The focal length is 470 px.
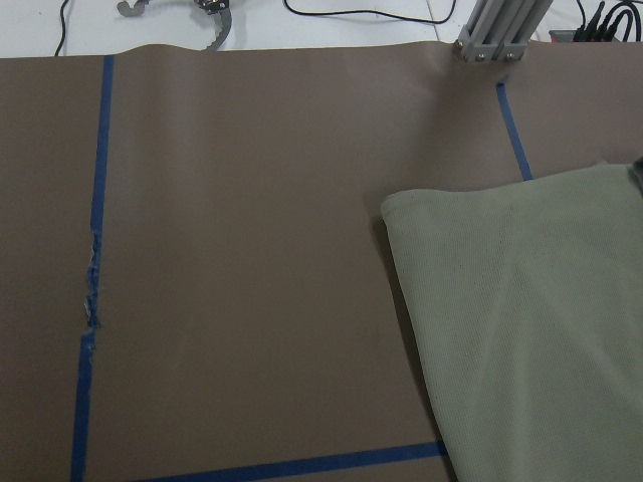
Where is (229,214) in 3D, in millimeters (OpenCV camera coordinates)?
(-81, -26, 408)

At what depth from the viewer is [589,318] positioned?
15.58 inches

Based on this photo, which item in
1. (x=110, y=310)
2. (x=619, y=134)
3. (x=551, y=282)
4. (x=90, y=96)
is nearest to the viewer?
(x=110, y=310)

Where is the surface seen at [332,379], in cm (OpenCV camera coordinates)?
(0.8, 10.4, 35.9)

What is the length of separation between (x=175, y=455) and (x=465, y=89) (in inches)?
16.99

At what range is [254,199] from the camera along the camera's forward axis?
41.6cm

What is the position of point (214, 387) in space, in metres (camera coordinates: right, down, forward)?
(-0.080, 0.107, 0.350)

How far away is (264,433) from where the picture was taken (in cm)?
34.0

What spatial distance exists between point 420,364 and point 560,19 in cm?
60.6

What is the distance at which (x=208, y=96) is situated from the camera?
456mm

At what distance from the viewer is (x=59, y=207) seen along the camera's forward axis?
397 mm

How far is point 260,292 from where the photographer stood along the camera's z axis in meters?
0.382

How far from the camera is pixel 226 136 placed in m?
0.440

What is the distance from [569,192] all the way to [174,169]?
371mm

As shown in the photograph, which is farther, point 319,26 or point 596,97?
point 319,26

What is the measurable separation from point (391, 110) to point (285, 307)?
0.229m

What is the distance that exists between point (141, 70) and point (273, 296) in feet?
0.876

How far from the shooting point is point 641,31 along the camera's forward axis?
0.584 meters

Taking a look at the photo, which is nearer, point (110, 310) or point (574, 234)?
point (110, 310)

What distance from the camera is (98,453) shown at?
32.5 centimetres

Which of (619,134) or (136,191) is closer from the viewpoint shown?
(136,191)

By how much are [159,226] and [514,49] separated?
0.403 metres

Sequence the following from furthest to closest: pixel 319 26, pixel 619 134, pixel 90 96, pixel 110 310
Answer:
pixel 319 26 > pixel 619 134 > pixel 90 96 > pixel 110 310
